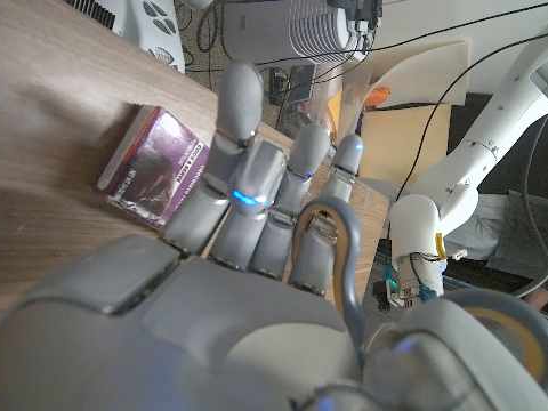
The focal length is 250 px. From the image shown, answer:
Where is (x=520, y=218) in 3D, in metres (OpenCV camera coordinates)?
(1.252, 0.061, 1.224)

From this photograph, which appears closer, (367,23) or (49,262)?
(49,262)

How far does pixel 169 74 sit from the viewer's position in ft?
0.736

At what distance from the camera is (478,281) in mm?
1522

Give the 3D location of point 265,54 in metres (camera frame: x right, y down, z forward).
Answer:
(-0.032, -0.588, 1.093)

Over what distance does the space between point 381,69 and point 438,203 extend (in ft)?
5.682

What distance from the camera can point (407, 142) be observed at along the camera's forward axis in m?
2.019

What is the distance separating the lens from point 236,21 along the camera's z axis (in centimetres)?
112.7

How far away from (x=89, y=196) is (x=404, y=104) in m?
2.363

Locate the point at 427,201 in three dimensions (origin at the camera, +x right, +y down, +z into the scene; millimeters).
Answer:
(237, -6, 379)

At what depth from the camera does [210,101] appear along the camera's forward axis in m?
0.258

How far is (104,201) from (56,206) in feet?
0.094

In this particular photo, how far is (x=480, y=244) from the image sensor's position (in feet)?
4.343

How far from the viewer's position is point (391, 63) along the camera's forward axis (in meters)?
1.702

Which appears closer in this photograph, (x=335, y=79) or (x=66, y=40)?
(x=66, y=40)

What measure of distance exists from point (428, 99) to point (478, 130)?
5.921 ft

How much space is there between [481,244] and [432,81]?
103.1 centimetres

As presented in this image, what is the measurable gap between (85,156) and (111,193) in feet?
0.127

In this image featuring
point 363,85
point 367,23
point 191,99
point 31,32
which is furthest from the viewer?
point 363,85

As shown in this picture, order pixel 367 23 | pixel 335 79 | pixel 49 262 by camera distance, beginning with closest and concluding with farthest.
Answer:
pixel 49 262, pixel 367 23, pixel 335 79

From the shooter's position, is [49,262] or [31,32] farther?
[49,262]

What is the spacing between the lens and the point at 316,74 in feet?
4.837

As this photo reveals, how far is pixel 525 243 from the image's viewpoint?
121.1 cm
